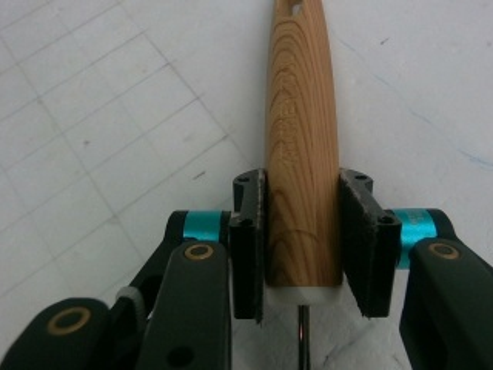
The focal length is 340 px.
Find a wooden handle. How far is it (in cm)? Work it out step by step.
Location: (302, 131)
Edge pixels: (267, 143), (336, 143)
Size in the image = 336 - 267 = 69 px
Physical size ~ 1.8 cm
Distance from the camera = focal length * physical size / size in the image = 340 * 1.8 / 69 = 8.9 cm
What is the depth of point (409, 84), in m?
0.125
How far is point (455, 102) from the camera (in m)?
0.122
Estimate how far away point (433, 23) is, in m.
0.132
